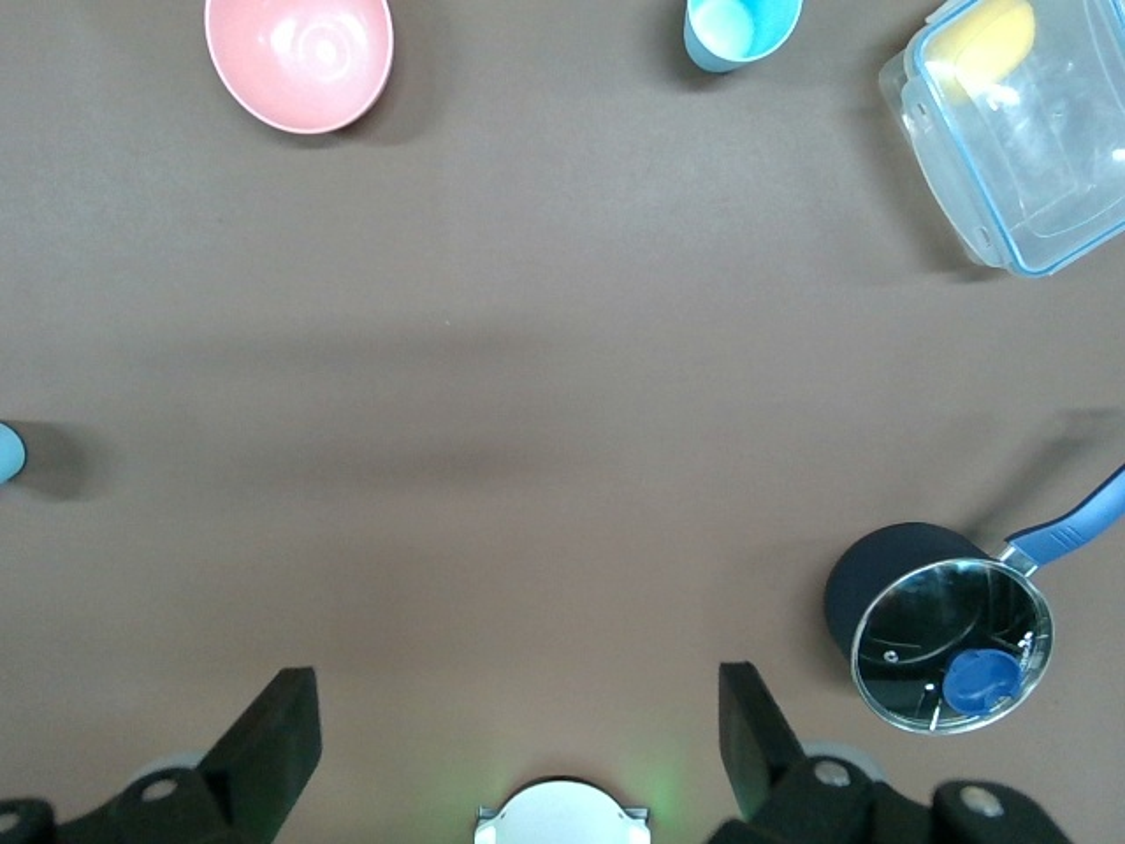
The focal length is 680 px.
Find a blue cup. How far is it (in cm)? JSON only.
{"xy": [728, 34], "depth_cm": 52.1}
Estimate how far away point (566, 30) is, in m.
0.528
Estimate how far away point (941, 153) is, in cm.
49.8
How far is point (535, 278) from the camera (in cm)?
57.8
